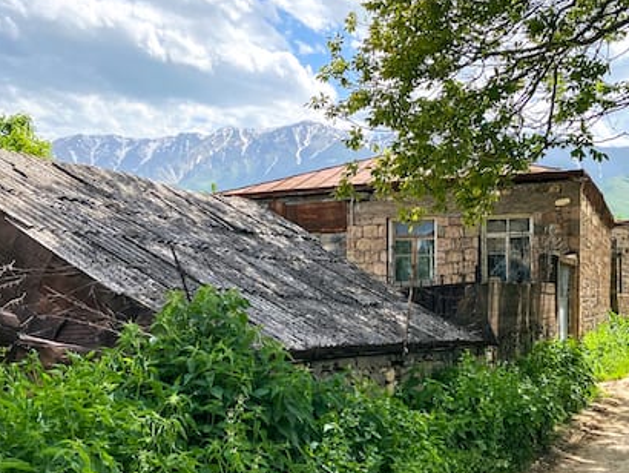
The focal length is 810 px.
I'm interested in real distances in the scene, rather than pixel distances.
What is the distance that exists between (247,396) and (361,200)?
12862mm

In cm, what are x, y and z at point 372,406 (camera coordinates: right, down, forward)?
(57, 167, 791)

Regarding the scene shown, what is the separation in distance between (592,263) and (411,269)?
4.80m

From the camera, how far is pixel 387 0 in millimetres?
11363

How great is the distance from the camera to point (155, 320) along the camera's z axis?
7.04 m

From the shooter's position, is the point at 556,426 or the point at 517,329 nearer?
the point at 556,426

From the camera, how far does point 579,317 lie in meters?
18.2

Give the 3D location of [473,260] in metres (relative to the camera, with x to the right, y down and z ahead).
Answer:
(3.57, 0.53, 18.06)

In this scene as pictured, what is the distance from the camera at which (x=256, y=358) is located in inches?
273

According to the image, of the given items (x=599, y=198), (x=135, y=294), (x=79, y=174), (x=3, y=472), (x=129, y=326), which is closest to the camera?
(x=3, y=472)

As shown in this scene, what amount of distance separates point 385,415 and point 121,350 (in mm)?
2701

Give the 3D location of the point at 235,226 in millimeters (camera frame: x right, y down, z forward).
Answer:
(-1192, -134, 12855)

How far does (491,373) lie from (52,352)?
5730 mm

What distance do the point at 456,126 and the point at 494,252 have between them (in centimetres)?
730

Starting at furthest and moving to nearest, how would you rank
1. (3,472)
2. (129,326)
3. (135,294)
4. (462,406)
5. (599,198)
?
(599,198), (462,406), (135,294), (129,326), (3,472)

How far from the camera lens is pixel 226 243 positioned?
11.7 metres

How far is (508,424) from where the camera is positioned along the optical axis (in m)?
9.63

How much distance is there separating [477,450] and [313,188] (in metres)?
11.6

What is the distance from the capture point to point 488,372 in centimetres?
1066

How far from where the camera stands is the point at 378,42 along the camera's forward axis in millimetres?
11778

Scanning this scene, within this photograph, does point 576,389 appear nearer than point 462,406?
No

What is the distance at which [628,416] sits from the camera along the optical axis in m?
12.8

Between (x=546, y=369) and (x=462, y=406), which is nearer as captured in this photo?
(x=462, y=406)
